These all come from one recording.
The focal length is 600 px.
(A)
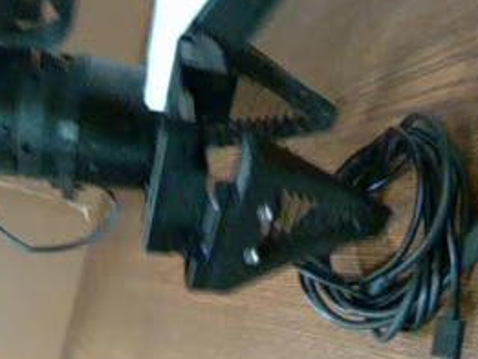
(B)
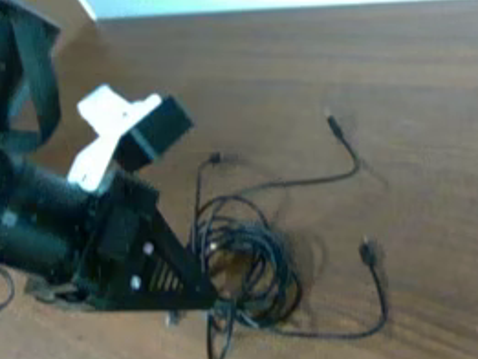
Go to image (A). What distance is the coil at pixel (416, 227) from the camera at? 0.258 m
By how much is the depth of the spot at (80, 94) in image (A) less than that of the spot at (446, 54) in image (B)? 0.382 m
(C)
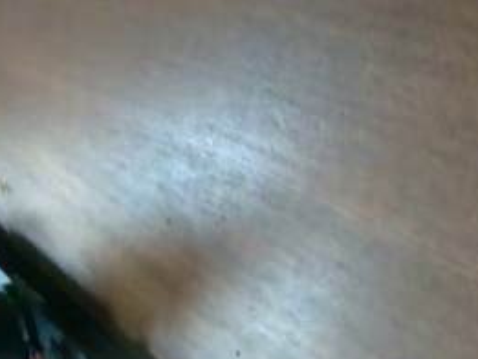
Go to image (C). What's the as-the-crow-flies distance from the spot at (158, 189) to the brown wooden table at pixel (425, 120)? 0.168 m
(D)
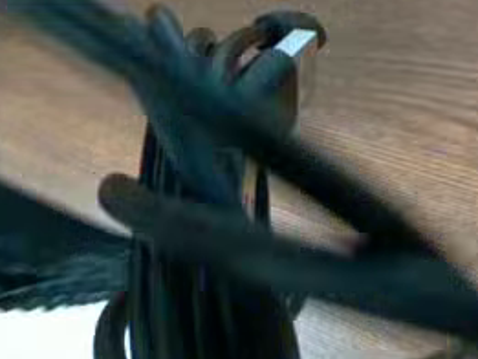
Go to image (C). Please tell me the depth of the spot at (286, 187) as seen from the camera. 0.260 m
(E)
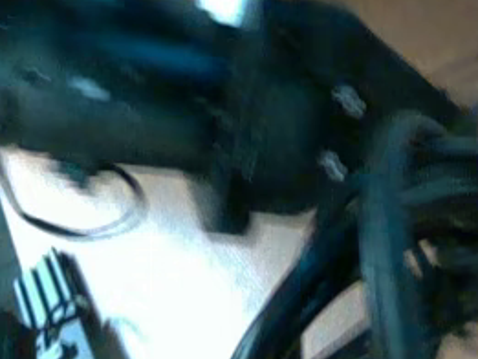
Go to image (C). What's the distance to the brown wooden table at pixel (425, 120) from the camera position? 0.206 m
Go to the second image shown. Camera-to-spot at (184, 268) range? 0.354 m
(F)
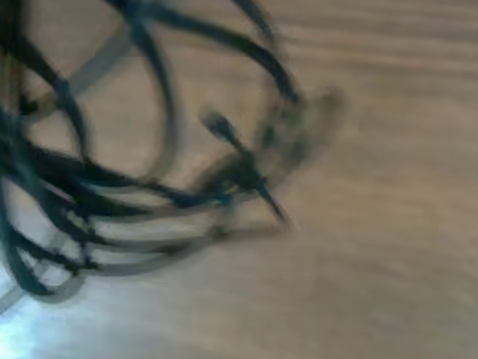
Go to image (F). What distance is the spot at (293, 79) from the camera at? 0.344 m
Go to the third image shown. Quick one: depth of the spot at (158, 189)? 0.331 m
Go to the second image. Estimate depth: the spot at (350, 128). 0.597 m
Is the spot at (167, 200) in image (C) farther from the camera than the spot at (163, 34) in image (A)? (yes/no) yes
